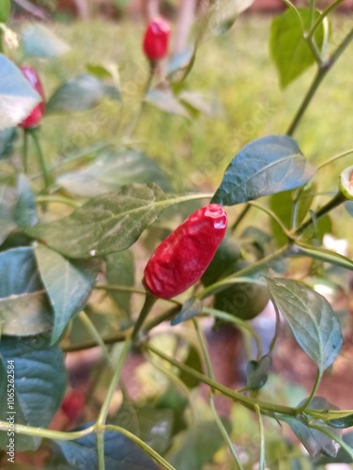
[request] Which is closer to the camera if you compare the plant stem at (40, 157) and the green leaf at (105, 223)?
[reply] the green leaf
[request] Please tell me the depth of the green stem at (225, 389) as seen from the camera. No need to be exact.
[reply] about 18 centimeters
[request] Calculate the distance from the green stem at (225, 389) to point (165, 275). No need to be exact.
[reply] about 3 centimeters
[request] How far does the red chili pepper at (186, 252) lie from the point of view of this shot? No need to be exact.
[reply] about 18 centimeters
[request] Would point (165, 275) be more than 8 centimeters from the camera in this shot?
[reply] yes
